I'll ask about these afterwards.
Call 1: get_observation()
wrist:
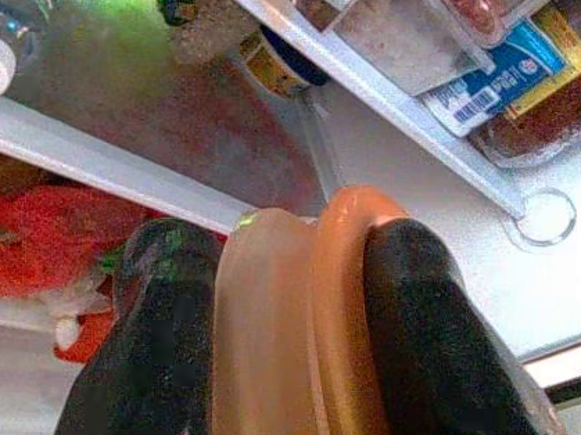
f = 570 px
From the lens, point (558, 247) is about 460 millimeters away.
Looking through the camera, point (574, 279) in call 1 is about 452 millimeters away.
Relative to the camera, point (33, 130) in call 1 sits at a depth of 305 millimeters.
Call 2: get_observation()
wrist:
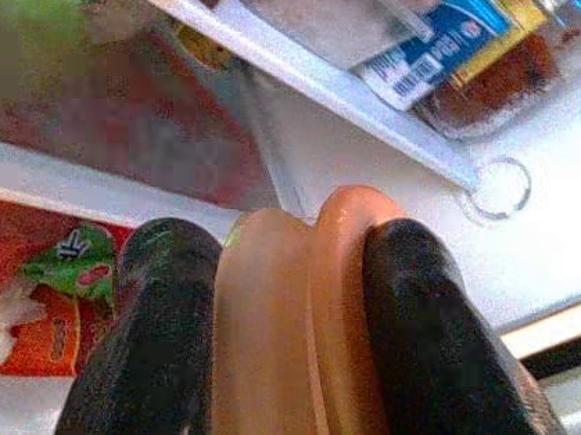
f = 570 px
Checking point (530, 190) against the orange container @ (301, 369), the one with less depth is the orange container @ (301, 369).
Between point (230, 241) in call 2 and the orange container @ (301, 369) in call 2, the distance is 32 millimeters.
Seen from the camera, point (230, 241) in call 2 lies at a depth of 99 millimeters.
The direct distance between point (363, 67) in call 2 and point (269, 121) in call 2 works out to 259 millimeters.
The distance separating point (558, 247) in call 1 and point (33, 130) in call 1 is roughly 393 millimeters.
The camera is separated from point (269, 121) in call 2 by 569 millimeters.
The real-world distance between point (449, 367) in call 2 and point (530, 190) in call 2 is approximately 396 millimeters.
